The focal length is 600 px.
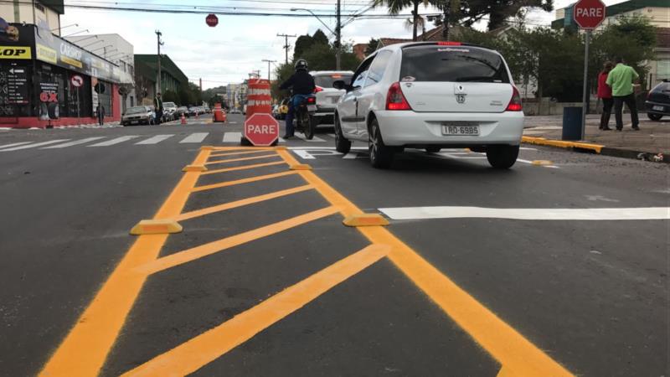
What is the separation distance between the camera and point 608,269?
3725 mm

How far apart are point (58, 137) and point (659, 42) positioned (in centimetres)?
5515

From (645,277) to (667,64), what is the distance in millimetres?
57949

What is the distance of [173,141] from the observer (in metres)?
13.6

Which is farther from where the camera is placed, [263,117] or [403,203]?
[263,117]

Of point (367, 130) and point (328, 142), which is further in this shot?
point (328, 142)

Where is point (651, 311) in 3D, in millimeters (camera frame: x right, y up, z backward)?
(1609, -624, -3041)

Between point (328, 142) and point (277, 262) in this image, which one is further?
point (328, 142)

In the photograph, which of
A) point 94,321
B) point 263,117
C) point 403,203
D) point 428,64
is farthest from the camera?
point 263,117

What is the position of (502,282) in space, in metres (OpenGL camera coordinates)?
(0.96, -0.54, -3.44)

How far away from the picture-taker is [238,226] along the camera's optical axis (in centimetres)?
479

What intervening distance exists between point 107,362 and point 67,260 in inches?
64.6

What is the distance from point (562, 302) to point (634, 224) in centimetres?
222

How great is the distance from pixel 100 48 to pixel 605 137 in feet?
174

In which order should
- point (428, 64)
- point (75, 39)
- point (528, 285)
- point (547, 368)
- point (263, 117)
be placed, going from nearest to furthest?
1. point (547, 368)
2. point (528, 285)
3. point (428, 64)
4. point (263, 117)
5. point (75, 39)

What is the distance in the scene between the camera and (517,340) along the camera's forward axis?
2.67 m

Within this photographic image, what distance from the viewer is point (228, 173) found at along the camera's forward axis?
25.8 ft

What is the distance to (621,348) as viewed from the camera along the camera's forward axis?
2.62 meters

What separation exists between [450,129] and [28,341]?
19.6 ft

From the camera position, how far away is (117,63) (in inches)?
2344

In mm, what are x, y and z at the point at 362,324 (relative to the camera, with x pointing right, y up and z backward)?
(130, -648, -2844)

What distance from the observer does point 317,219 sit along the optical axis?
5.00 metres

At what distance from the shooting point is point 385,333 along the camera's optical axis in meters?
2.75
